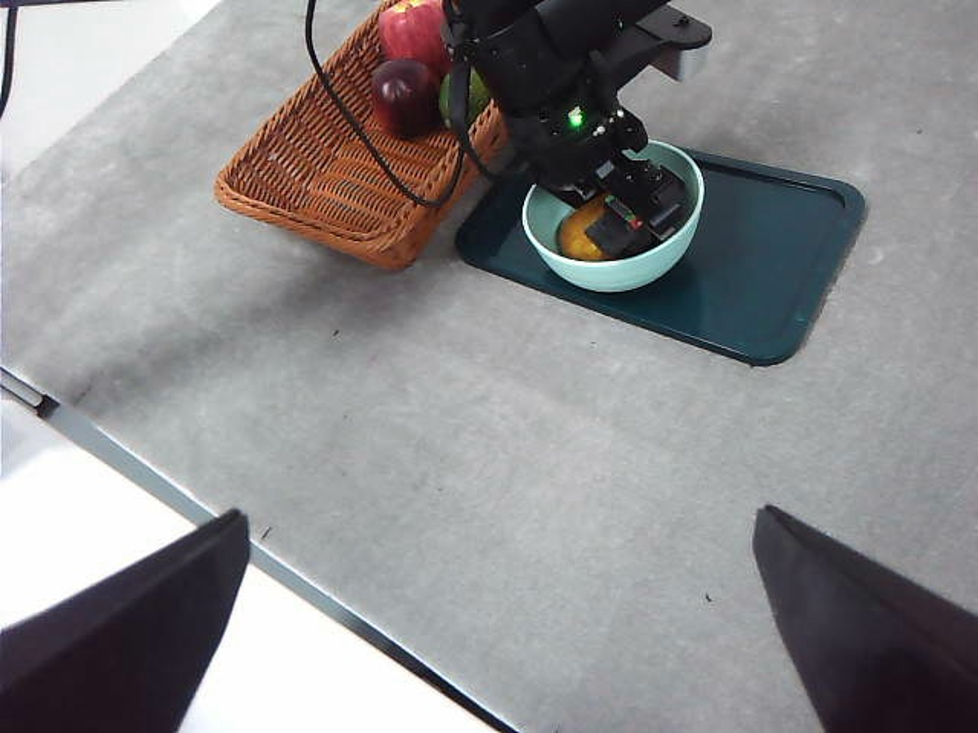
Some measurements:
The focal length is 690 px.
**Question:** How far off is the orange fruit @ <578, 237> from the hand's fingertips?
1: 237.6 cm
2: 69.1 cm
3: 128.1 cm
4: 37.3 cm
**Answer:** 4

**Question:** What is the projected distance from the fingertips to the bowl @ <612, 275> along the approach direction?
1: 93.9 cm
2: 33.1 cm
3: 55.7 cm
**Answer:** 2

**Question:** hmm, the bowl @ <612, 275>... left of my hand or right?
1: right
2: left
**Answer:** 1

